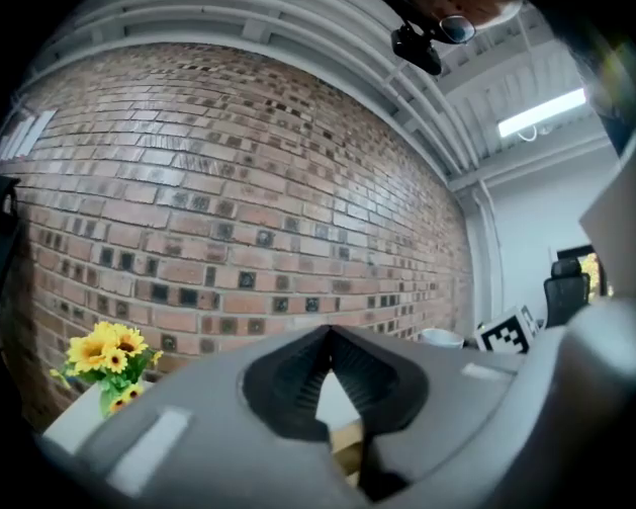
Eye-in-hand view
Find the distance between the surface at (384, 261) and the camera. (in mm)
620 millimetres.

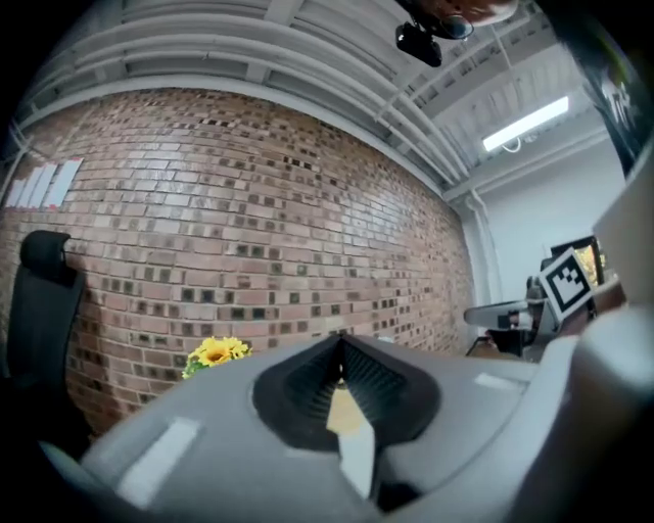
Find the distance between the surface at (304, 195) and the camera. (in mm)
718 millimetres.

